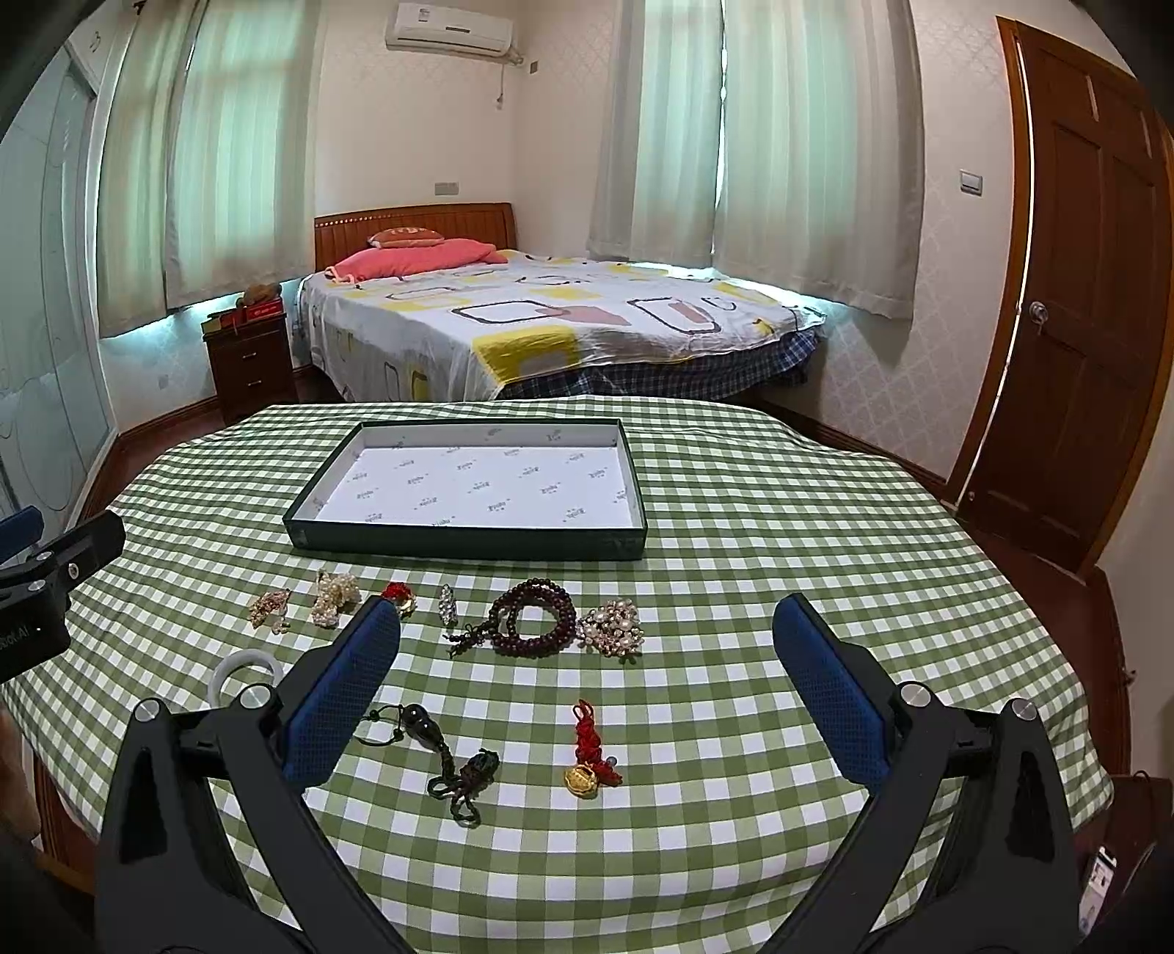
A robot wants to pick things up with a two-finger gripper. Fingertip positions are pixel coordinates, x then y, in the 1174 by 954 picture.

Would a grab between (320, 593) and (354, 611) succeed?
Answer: Yes

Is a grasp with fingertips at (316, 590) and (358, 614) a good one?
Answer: Yes

